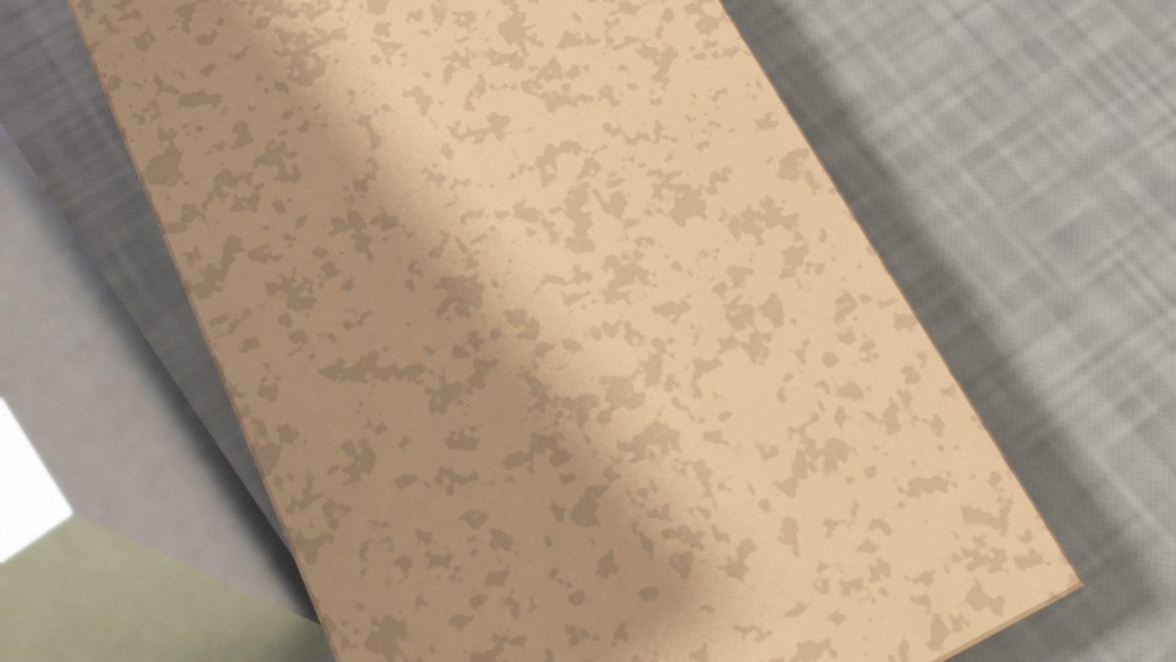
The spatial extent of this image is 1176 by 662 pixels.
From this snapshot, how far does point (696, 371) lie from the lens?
0.640 feet

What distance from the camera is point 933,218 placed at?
0.24m

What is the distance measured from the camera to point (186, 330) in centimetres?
23.7

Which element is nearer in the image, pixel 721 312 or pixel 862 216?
pixel 721 312

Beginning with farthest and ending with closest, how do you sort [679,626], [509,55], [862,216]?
[862,216] → [509,55] → [679,626]

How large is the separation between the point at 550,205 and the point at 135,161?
2.88 inches

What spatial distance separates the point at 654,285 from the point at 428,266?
38 millimetres

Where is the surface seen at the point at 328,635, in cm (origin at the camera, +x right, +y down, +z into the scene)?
(-3.9, 4.6, 18.2)

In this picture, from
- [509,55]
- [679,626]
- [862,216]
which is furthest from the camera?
[862,216]

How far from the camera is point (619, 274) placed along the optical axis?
201 mm

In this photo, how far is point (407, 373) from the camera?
0.641 ft

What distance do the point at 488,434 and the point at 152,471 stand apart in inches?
2.24

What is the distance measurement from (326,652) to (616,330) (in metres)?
0.08

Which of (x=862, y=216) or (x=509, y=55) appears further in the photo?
(x=862, y=216)

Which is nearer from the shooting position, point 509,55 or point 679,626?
point 679,626

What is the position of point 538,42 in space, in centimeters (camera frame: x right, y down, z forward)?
(-0.9, -5.2, 21.6)

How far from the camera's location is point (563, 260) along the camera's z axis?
20.2 cm

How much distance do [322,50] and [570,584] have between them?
105 mm

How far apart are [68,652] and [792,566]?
0.10 meters

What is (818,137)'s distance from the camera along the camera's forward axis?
0.25 m

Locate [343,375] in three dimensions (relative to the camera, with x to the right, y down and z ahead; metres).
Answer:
(-0.040, 0.007, 0.195)

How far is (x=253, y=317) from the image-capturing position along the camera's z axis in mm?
199

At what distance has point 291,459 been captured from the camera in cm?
19.1
